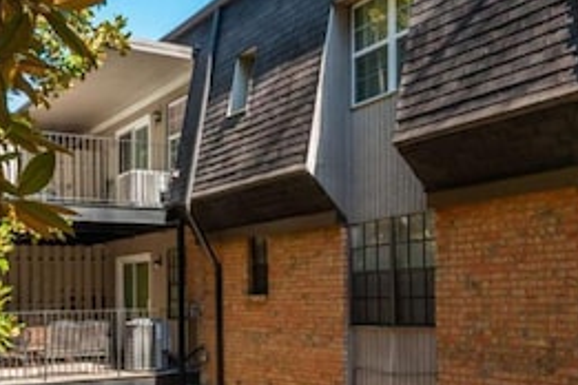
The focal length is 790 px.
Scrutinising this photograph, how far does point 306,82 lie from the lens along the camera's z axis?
12.1 meters

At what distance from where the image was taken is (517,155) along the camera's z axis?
8.53 meters

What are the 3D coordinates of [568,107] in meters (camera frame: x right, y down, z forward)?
(2.64, -0.78, 7.85)

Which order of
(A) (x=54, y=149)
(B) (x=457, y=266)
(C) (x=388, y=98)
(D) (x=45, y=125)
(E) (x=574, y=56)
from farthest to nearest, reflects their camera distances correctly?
(D) (x=45, y=125), (C) (x=388, y=98), (B) (x=457, y=266), (E) (x=574, y=56), (A) (x=54, y=149)

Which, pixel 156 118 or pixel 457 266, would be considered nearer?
pixel 457 266

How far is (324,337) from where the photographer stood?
39.2 feet

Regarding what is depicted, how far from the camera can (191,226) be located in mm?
14905

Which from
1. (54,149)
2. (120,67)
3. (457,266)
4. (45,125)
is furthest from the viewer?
(45,125)

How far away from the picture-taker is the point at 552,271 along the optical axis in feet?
26.9

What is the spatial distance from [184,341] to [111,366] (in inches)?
61.4

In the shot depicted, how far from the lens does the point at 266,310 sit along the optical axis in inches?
526

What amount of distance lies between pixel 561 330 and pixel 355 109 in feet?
16.1

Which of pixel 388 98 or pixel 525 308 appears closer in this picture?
pixel 525 308

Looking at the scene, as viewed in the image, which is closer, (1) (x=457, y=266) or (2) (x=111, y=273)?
(1) (x=457, y=266)

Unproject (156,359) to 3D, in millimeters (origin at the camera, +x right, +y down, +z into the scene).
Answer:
(-2642, 3316, 15183)

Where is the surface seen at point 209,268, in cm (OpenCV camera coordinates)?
(-155, 149, 1502)

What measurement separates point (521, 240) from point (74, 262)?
14295 millimetres

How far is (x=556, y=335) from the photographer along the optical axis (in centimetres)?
802

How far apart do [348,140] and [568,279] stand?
4576 mm

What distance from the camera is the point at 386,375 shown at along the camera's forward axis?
421 inches

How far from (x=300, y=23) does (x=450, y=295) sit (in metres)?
5.45

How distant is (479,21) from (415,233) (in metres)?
2.80

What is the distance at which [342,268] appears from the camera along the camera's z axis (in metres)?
11.8
